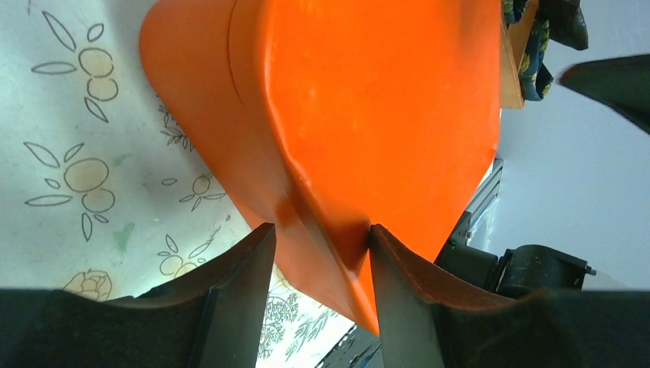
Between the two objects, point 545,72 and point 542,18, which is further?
point 545,72

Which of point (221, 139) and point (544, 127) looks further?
point (544, 127)

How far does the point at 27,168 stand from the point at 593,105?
69.4 centimetres

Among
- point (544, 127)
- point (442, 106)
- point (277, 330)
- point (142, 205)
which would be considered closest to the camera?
point (142, 205)

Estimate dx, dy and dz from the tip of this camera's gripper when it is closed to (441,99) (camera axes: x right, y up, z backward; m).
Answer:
(0.062, 0.064, -0.020)

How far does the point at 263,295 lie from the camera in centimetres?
12.2

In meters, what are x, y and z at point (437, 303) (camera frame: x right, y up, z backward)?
(0.021, -0.022, -0.061)

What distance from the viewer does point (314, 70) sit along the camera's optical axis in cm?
9.8

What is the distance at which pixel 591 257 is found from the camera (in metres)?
0.614

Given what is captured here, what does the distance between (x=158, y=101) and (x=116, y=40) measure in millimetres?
23

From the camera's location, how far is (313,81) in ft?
0.322

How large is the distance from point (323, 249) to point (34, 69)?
0.106 metres

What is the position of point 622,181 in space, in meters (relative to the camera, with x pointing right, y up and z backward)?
(0.494, 0.010, -0.543)

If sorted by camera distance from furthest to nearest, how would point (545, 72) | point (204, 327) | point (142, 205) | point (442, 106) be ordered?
point (545, 72)
point (442, 106)
point (142, 205)
point (204, 327)

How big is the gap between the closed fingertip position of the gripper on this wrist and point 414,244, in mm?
61

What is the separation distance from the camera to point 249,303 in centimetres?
10.2

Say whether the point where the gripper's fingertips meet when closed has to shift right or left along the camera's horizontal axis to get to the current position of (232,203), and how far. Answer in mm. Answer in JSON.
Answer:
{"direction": "left", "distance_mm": 43}

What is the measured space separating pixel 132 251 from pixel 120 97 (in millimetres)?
57

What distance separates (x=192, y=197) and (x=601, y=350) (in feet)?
0.453

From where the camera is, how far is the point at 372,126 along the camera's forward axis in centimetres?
12.7

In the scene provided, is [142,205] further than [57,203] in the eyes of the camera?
Yes

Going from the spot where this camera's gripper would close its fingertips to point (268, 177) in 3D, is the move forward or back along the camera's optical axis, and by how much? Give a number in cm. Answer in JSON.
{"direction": "back", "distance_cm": 3.8}

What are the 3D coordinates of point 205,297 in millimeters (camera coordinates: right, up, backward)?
(-26, -23, -70)

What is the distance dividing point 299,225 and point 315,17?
0.070 meters

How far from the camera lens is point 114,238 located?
0.120 m

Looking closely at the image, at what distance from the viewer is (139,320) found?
4.5 centimetres

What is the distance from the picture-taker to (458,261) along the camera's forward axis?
40.5 centimetres
